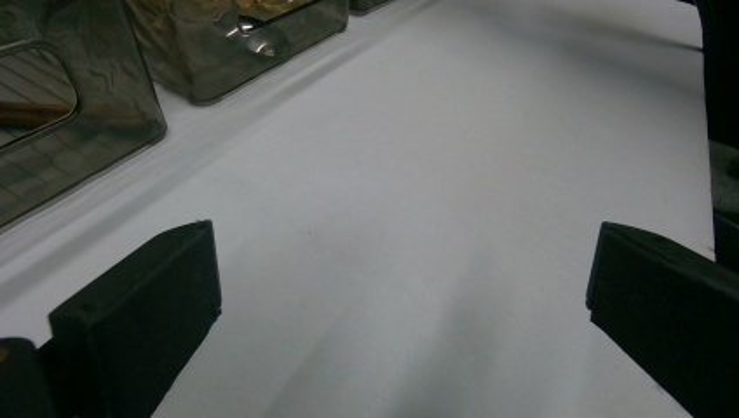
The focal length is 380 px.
Between point (49, 283) and point (169, 183), which is further from where the shot was taken? -> Of point (169, 183) and point (49, 283), the one sitting further away is point (169, 183).
Say the depth of the worktop at (452, 175). -> Measured from the camera, the worktop at (452, 175) is 201 mm away.
Point (210, 46) or point (515, 98), which one's closer? -> From the camera's viewpoint, the closer of point (515, 98) and point (210, 46) is point (210, 46).
distance camera point (131, 194) -> The z-distance from the camera to point (131, 194) is 170 mm.
Tell me the distance between the worktop at (452, 175) and point (225, 220). -> The Euclidean distance from the worktop at (452, 175) to point (225, 220) measures 115 mm.
What depth would a depth sensor at the camera report for point (225, 220)? -> In camera coordinates, point (225, 220) has a depth of 166 mm.
What's the distance between point (169, 183) and point (415, 302)? -> Between point (169, 183) and point (415, 302), the distance is 125 mm.
